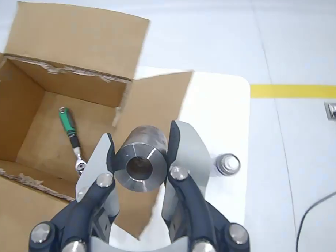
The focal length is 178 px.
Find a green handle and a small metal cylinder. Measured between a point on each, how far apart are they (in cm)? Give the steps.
Green handle: pixel (68, 122), depth ≈ 47.0 cm
Small metal cylinder: pixel (228, 164), depth ≈ 33.3 cm
Offset in the image plane ≈ 37.1 cm
Depth offset = 47.0 - 33.3 = 13.7 cm
Total distance = √(offset in the image plane² + depth offset²) = √(37.1² + 13.7²) = 39.5 cm
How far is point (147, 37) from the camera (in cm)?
131.1
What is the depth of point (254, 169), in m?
0.956
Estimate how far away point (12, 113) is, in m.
0.436
